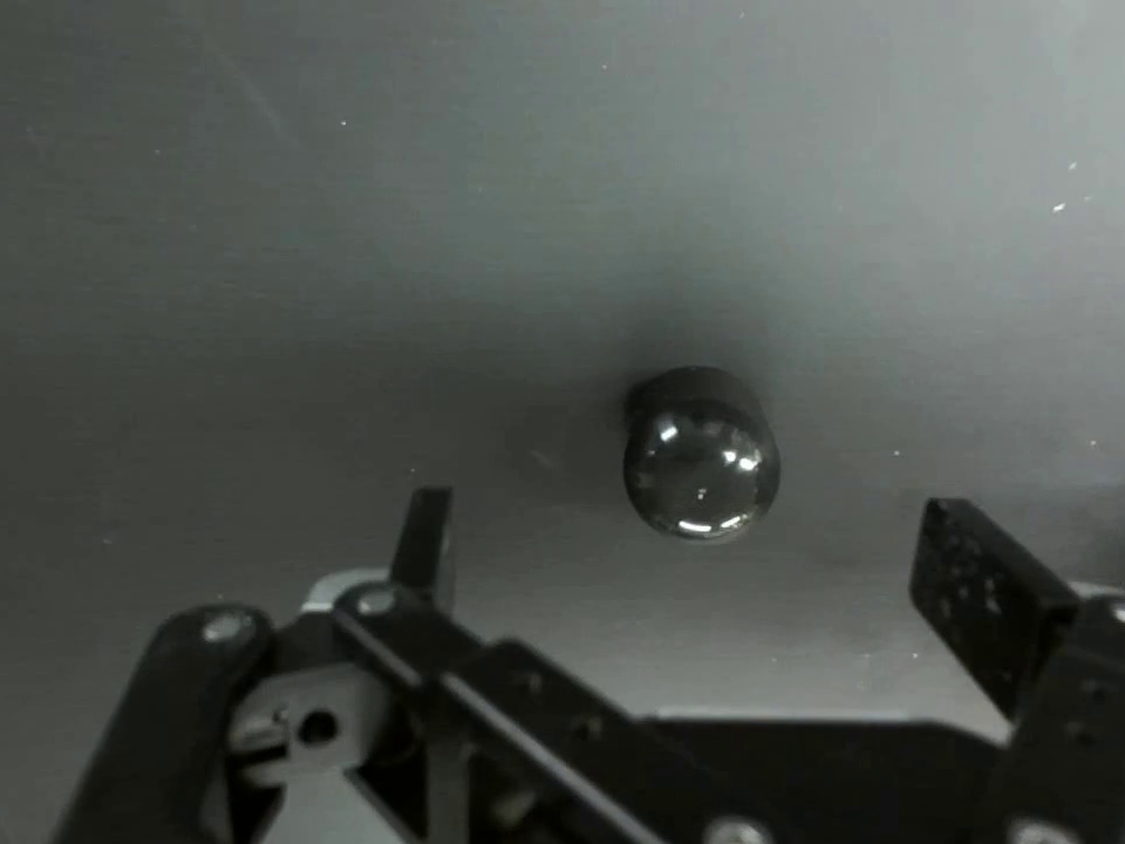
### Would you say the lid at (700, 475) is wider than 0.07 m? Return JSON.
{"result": false}

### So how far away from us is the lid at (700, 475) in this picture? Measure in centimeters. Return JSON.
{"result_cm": 27.0}

